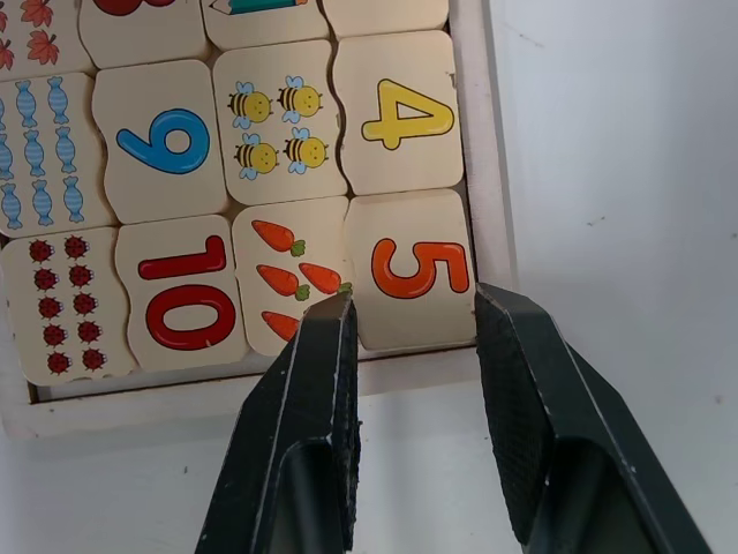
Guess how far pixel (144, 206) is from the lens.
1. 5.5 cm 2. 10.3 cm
2
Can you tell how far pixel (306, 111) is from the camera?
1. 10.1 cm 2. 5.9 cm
1
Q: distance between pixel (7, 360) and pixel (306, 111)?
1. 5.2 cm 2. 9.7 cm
2
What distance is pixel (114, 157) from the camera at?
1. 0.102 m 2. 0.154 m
1
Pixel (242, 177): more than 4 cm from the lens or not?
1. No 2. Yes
2
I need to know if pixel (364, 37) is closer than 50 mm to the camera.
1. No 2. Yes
1
